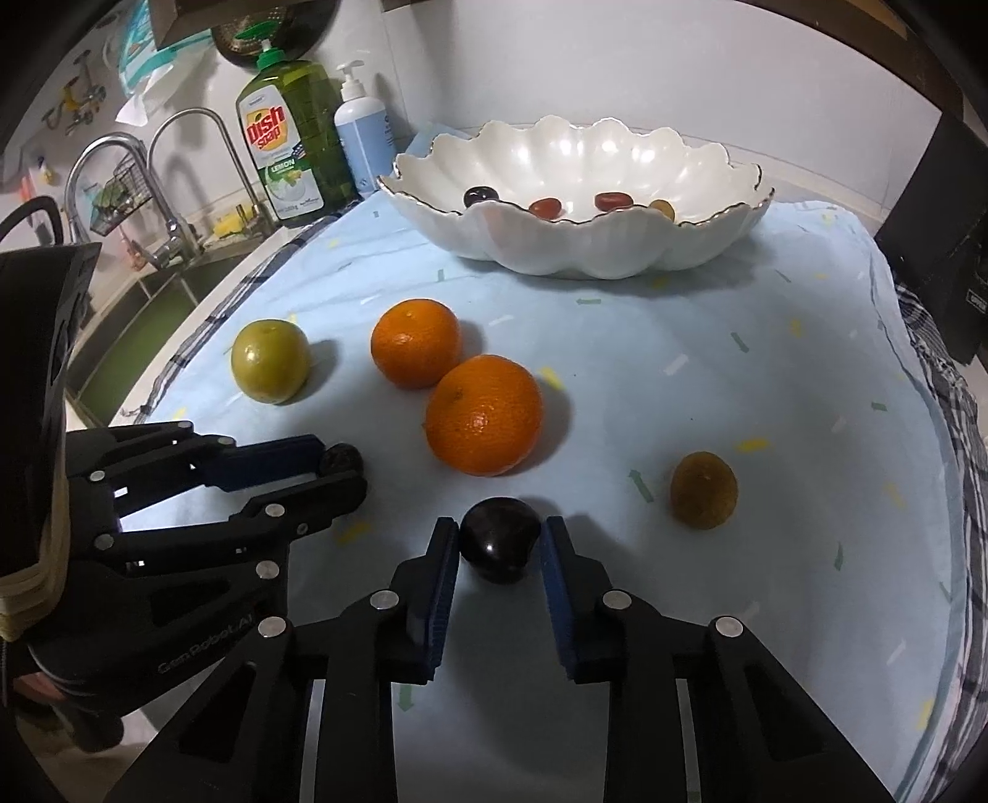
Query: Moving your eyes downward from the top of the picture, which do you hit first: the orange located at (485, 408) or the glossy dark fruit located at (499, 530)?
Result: the orange
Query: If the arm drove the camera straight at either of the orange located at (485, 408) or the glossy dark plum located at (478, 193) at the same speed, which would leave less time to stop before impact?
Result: the orange
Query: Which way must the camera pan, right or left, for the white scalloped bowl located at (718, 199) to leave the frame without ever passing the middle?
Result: left
